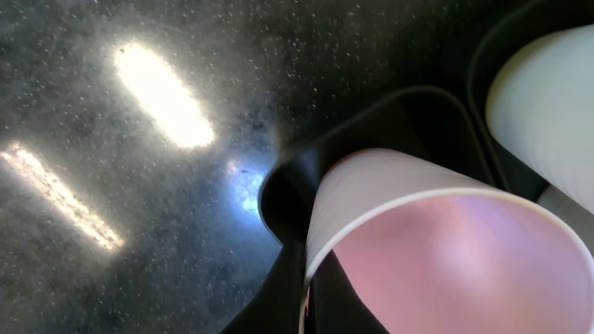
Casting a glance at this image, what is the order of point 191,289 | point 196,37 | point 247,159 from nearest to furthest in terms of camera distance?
1. point 196,37
2. point 247,159
3. point 191,289

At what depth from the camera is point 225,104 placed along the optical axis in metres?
0.151

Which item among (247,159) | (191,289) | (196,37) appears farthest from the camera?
(191,289)

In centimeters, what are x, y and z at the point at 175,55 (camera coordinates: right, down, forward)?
(-5.4, -5.4, 14.2)

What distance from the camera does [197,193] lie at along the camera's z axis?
16.4cm

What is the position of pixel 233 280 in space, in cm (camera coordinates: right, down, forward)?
(-3.5, 6.9, 18.5)

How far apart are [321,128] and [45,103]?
0.137 meters

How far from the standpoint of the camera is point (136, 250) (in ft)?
0.571

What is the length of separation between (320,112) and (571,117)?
98mm

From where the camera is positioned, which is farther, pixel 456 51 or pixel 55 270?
pixel 55 270

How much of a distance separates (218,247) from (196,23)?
4.70 inches

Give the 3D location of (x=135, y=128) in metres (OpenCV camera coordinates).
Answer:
(-0.079, -0.020, 0.152)

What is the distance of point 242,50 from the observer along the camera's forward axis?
14.3cm

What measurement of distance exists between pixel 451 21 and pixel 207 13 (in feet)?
0.382

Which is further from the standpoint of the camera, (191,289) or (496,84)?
(191,289)

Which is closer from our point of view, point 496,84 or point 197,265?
point 496,84

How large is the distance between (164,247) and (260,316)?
13.1cm

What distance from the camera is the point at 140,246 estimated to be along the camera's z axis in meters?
0.173

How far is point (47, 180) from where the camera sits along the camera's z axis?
0.158 metres

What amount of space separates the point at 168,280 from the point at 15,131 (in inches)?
4.42

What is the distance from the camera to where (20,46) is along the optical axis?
0.137m

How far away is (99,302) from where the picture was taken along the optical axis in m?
0.185

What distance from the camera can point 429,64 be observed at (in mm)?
152
